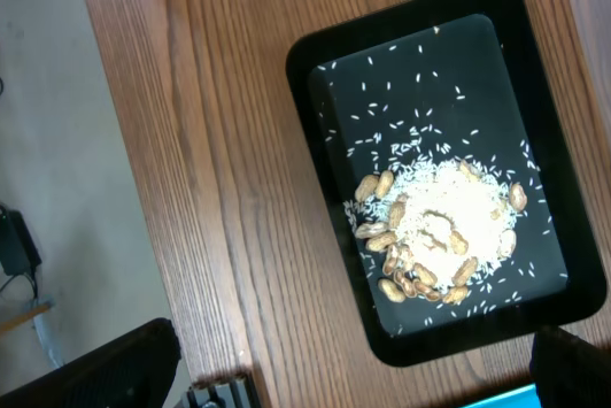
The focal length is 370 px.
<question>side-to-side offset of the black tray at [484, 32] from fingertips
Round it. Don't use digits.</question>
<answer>right eleven centimetres</answer>
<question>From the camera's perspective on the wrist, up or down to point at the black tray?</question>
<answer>up</answer>
